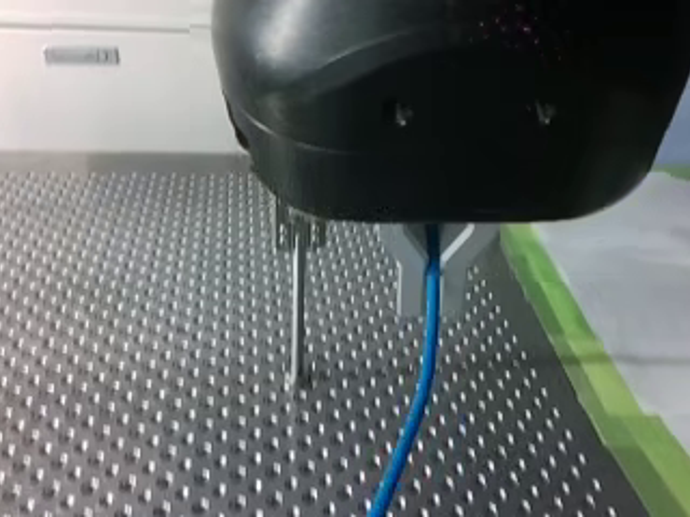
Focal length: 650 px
**Question:** Find the distance between the thin post located at x=298, y=313 and the camera. In millimetres, please.
**Answer:** 423 millimeters from the camera.

**Question:** Tell me the distance between the camera and the spot at x=80, y=367. In millimetres, please.
**Answer:** About 453 millimeters.

**Question:** Please report the distance between the lens and the spot at x=132, y=341. In millimetres, please.
**Answer:** Its depth is about 479 millimeters.

**Question:** If you stretched a string from the thin post located at x=298, y=313 straight to the spot at x=80, y=367, how long would it be in millimetres?
**Answer:** The distance is about 156 millimeters.

**Question:** Find how much deeper the spot at x=563, y=253 is than the spot at x=540, y=373 in this image. In millimetres, please.
**Answer:** Estimated 162 millimeters.

